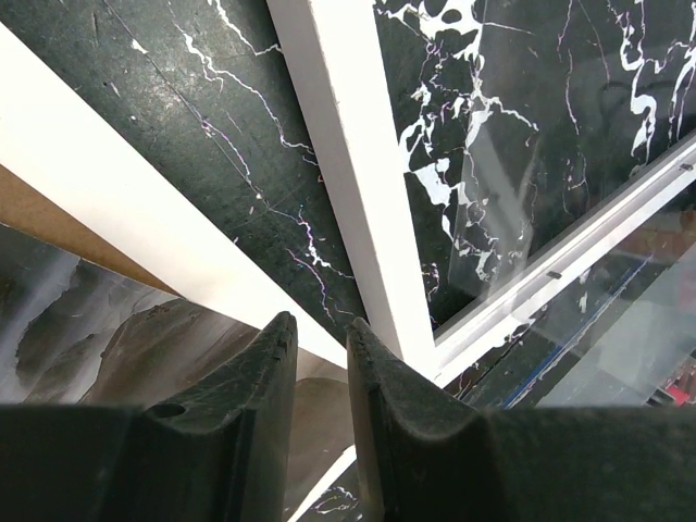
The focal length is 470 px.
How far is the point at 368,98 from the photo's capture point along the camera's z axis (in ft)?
0.46

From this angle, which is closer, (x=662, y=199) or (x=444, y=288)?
(x=444, y=288)

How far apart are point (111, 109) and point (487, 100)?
15.3 cm

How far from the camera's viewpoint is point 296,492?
0.26 meters

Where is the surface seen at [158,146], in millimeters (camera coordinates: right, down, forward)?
(-55, -33, 134)

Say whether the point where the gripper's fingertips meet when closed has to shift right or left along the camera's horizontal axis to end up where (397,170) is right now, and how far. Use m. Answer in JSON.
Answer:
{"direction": "right", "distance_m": 0.025}

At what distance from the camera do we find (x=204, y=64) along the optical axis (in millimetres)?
132

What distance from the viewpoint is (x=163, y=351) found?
164 mm

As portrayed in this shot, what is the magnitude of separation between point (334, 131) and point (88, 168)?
0.07 metres

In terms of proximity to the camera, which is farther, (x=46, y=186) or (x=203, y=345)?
(x=203, y=345)

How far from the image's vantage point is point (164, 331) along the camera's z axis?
16.1 cm

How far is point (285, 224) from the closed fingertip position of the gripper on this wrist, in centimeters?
4.4

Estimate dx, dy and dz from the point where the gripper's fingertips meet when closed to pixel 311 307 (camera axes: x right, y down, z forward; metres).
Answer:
(-0.007, 0.001, 0.054)

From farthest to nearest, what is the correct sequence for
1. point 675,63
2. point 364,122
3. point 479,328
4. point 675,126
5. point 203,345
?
point 675,126 → point 675,63 → point 479,328 → point 203,345 → point 364,122

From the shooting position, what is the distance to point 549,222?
28.9cm

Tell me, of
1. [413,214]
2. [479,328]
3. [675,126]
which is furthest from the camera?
[675,126]

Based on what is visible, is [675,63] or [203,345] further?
[675,63]

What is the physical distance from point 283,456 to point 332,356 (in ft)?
0.34

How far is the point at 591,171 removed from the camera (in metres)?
0.29

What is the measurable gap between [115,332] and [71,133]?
0.07 metres

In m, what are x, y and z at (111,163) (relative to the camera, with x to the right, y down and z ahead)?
(-0.065, -0.027, 0.126)

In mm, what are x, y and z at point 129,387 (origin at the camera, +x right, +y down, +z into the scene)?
(-78, 45, 163)

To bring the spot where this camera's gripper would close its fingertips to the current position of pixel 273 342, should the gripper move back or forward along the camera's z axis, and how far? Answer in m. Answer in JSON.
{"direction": "back", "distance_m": 0.035}

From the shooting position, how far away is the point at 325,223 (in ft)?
0.61

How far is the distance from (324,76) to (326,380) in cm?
14.4

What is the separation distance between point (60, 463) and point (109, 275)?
0.12 m

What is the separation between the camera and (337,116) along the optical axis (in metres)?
0.14
